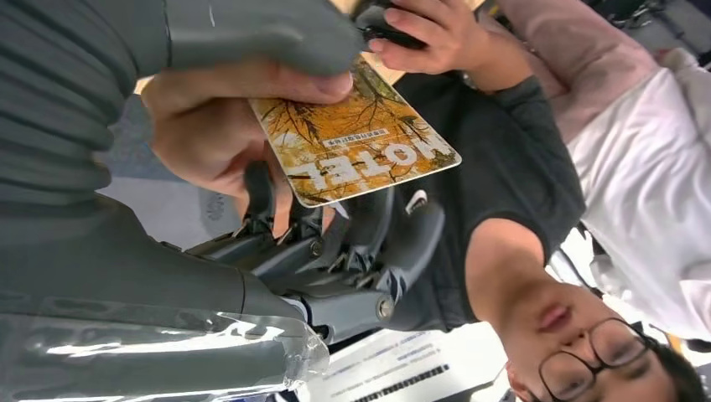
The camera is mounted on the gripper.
### What's the camera depth reading for the point at <531, 163> in cm? Round it. Don't use digits.
fifty-five centimetres

